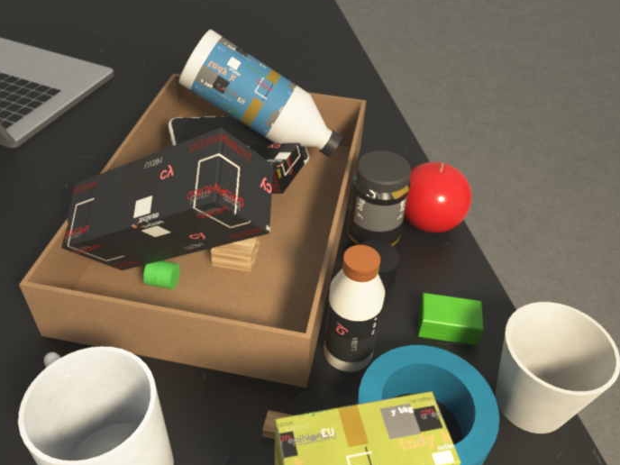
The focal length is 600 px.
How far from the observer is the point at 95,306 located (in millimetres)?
523

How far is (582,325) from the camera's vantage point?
515 mm

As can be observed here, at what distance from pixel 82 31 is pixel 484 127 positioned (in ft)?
5.63

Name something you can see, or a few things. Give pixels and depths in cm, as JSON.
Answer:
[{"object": "bottle", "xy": [354, 310], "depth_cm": 49.9}, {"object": "block", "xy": [236, 254], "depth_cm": 62.5}, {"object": "jar", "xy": [378, 197], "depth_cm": 61.7}, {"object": "box", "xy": [172, 203], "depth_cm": 50.0}]

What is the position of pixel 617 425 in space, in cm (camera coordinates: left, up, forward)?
(-74.4, -46.7, 145.1)

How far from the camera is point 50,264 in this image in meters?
0.56

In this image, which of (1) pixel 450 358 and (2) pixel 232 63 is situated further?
(2) pixel 232 63

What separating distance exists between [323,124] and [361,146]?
0.466ft

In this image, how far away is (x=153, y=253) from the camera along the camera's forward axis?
579mm

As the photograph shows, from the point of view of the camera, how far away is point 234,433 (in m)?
0.51

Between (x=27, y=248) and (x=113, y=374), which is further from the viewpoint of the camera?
(x=27, y=248)

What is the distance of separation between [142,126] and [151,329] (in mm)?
287

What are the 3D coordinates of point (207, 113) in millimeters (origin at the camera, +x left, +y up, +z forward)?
(141, 164, 821)

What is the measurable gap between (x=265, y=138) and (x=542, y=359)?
1.294 ft

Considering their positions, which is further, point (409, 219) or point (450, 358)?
point (409, 219)

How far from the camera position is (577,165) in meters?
2.20

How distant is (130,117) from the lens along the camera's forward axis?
33.27 inches

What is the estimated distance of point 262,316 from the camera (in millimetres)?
599
